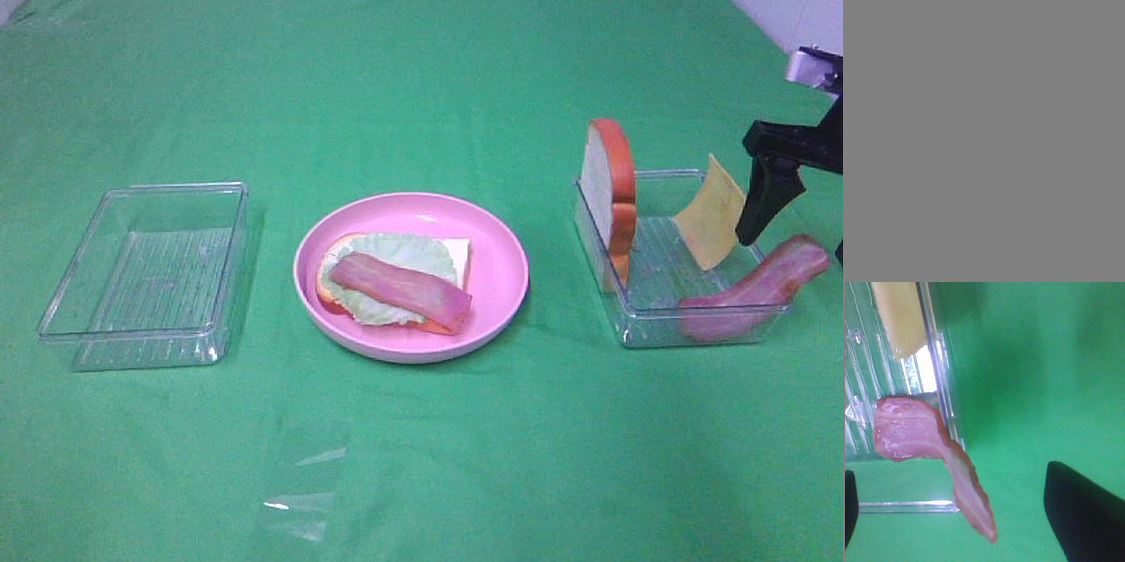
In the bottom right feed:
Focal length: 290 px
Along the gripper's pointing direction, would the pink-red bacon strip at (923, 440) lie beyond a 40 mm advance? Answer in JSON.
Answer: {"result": true}
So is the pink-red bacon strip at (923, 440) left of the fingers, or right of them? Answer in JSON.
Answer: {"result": "left"}
